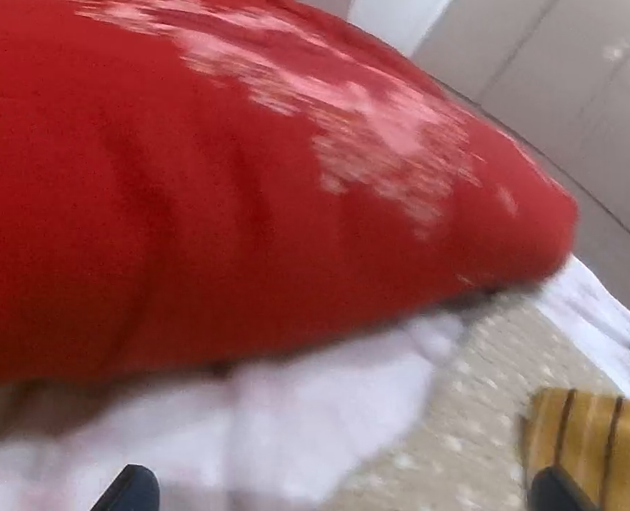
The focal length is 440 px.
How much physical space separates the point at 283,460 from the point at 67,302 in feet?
0.444

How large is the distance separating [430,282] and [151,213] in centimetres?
21.7

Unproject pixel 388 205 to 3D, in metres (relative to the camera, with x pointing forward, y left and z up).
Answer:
(0.237, -0.040, 0.028)

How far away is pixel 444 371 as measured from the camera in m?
0.315

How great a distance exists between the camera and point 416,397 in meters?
0.287

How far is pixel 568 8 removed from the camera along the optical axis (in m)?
1.626

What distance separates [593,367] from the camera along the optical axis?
0.481 meters

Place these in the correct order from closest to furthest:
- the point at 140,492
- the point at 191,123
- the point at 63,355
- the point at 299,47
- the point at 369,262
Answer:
1. the point at 140,492
2. the point at 63,355
3. the point at 191,123
4. the point at 369,262
5. the point at 299,47

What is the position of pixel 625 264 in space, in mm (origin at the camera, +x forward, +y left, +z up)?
(1700, -1451, 25)

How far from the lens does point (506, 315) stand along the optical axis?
0.476m

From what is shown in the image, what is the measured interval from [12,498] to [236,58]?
0.227m

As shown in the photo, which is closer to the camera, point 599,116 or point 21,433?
point 21,433

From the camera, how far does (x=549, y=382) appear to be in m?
0.400

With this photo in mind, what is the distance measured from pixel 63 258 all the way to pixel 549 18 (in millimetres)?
2297

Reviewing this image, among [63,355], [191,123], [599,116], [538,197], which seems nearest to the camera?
[63,355]

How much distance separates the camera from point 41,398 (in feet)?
0.534

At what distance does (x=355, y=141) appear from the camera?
0.225 m

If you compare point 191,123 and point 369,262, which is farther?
point 369,262

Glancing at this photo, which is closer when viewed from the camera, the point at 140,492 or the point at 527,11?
the point at 140,492

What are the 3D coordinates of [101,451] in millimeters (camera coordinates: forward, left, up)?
(162, 96, -81)

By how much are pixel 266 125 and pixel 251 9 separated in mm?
300

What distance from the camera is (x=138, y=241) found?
0.435 ft

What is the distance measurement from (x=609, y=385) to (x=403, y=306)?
0.387 meters
